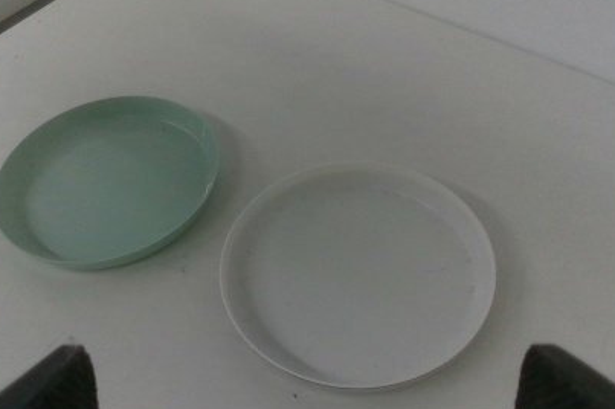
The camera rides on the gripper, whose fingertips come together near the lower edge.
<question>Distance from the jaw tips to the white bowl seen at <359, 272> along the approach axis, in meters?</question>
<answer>0.349 meters</answer>
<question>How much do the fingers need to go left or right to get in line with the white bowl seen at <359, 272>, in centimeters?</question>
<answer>right 5.8 centimeters</answer>
